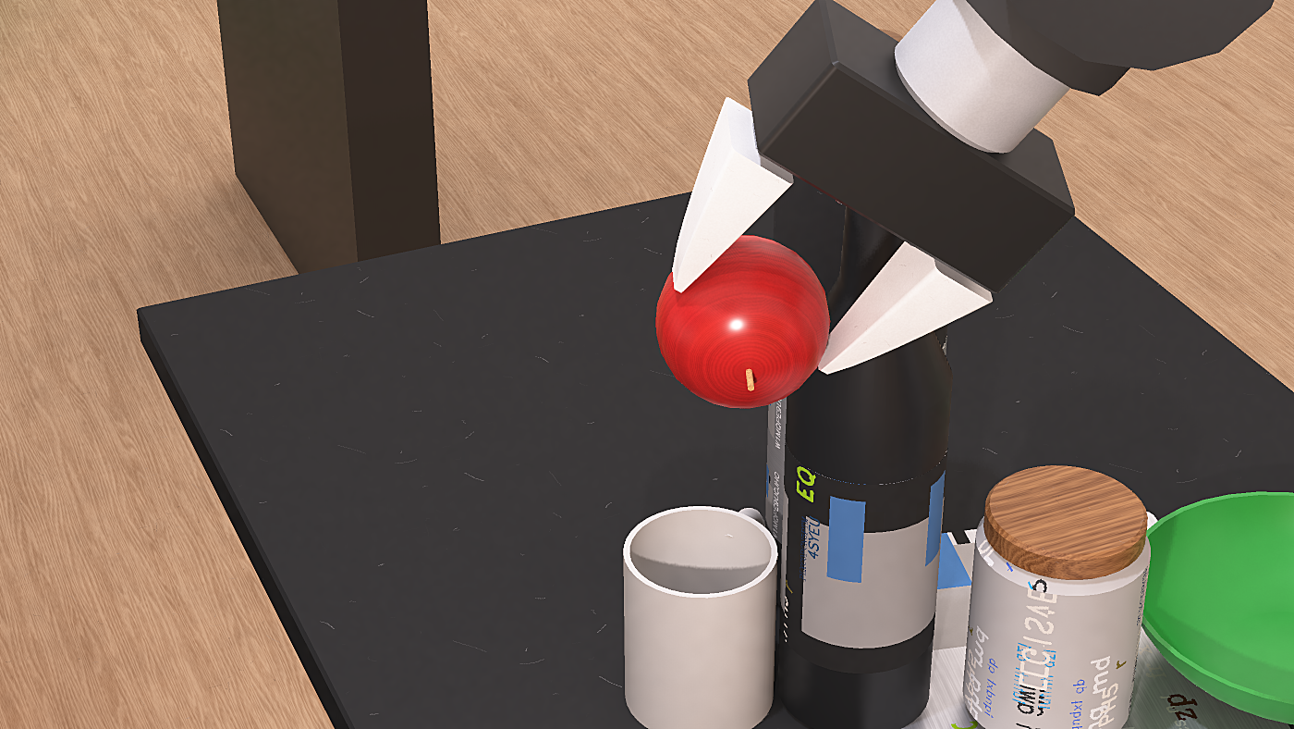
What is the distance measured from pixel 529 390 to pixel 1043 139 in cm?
59.3

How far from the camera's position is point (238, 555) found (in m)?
2.755

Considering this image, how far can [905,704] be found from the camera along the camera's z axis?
117.1cm

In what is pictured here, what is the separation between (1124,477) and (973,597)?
24.6cm

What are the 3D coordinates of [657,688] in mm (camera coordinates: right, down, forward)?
(5, 157, 1164)

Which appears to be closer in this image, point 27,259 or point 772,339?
point 772,339

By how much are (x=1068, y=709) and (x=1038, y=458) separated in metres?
0.266

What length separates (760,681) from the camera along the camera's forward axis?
3.843 ft

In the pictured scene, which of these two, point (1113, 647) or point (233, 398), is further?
point (233, 398)

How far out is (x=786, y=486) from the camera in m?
1.132

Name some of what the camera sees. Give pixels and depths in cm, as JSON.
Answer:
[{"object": "mug", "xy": [700, 635], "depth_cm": 113.8}, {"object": "jar", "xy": [1056, 601], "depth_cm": 110.8}]

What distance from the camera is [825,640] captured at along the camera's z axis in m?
1.146

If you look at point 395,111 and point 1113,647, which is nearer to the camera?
point 1113,647

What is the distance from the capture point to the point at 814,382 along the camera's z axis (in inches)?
42.68

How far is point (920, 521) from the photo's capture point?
3.655ft

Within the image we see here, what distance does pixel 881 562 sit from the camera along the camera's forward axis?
3.664 ft

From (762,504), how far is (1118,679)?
0.265 meters

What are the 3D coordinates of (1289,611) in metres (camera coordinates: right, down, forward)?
(0.334, 0.129, 1.249)
